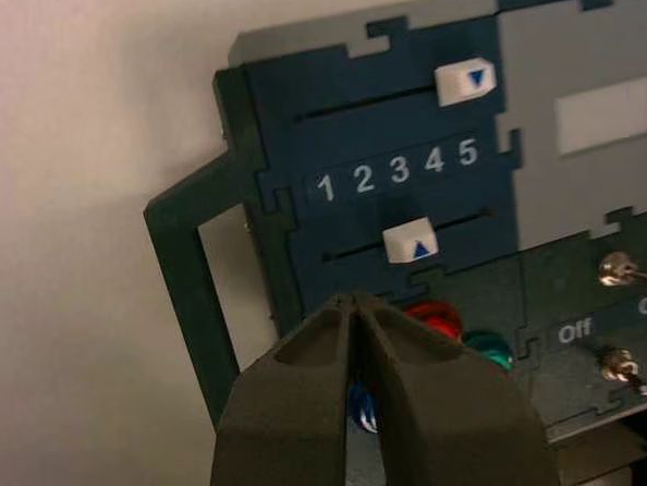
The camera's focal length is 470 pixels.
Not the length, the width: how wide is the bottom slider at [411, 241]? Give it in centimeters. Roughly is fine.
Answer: about 2 centimeters
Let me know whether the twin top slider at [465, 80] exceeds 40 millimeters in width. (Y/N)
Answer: N
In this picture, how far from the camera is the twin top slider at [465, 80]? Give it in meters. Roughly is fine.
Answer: about 0.16 meters
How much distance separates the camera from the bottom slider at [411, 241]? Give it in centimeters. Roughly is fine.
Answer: about 18 centimeters
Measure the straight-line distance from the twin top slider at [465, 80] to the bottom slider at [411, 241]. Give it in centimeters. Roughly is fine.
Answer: about 6 centimeters
